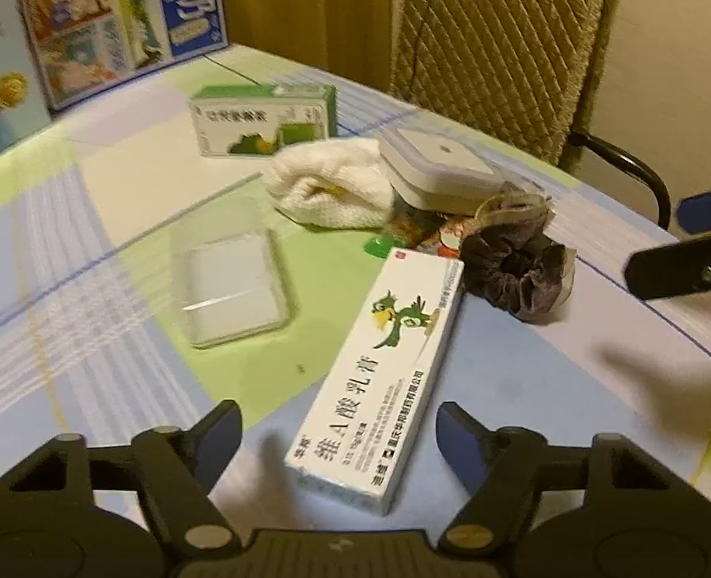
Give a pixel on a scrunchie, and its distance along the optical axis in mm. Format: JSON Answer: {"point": [518, 274], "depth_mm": 224}
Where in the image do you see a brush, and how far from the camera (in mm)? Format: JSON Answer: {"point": null, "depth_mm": null}
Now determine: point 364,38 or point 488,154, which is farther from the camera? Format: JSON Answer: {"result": "point 364,38"}
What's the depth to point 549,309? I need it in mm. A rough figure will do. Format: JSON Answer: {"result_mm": 221}
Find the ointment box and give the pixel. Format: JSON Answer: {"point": [382, 375]}
